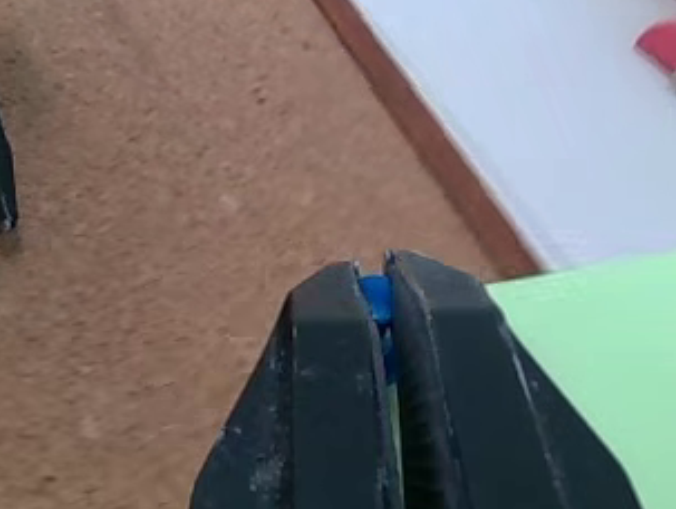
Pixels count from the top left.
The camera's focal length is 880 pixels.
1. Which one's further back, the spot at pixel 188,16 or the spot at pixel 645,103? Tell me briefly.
That would be the spot at pixel 645,103.
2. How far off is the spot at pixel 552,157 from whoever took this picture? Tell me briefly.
0.357m or so.
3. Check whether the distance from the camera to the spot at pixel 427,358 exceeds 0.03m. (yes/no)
Yes
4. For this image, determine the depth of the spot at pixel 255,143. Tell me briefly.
About 0.274m from the camera.
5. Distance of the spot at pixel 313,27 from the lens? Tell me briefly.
Depth: 0.339m.
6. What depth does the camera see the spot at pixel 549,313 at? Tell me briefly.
The spot at pixel 549,313 sits about 0.127m away.
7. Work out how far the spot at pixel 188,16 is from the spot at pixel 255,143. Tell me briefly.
Estimated: 0.067m.
